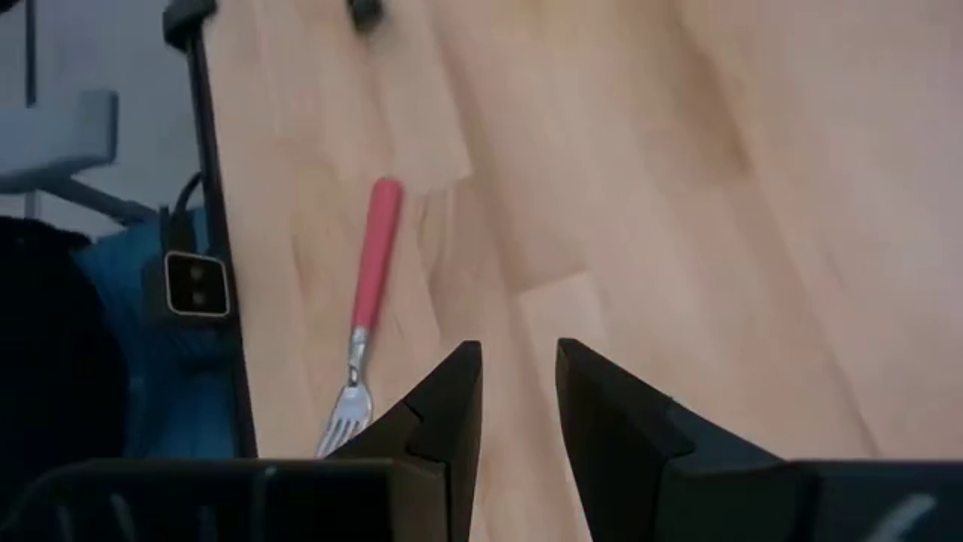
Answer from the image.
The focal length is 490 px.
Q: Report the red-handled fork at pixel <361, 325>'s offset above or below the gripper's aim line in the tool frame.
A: down 0.079 meters
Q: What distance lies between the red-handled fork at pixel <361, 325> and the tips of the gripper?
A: approx. 0.207 meters
